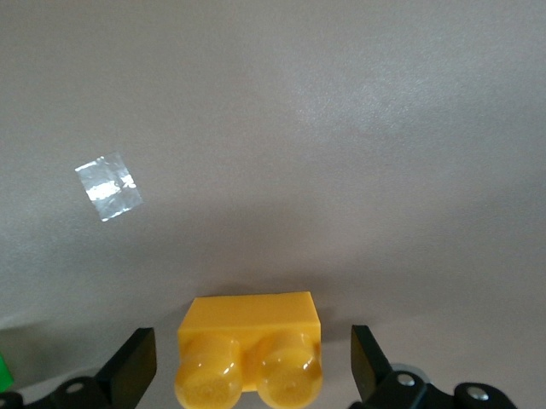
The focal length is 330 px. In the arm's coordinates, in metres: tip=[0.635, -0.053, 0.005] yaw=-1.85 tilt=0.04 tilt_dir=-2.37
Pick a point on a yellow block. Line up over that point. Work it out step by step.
Yellow block: pixel (241, 342)
Going straight down, the gripper lands at: (254, 333)
Gap right in the image ≈ -0.005 m
Gap up in the image ≈ 0.006 m, ignoring height (the point only appears below the landing spot because of the viewpoint)
Image right, in the arm's axes = (cos(yaw), sin(yaw)) = (cos(-1.85), sin(-1.85)) = (-0.276, -0.961)
Image up, in the arm's axes = (-sin(yaw), cos(yaw)) = (0.961, -0.276)
Move = gap right * image right + gap up * image up = -0.005 * (-0.276, -0.961) + 0.006 * (0.961, -0.276) = (0.007, 0.003) m
Goal = tip + move = (0.635, -0.053) + (0.007, 0.003) = (0.642, -0.050) m
Length of the move = sqrt(0.007^2 + 0.003^2) = 0.008 m
Lined up before moving (within 0.02 m)? 0.008 < 0.02, so yes
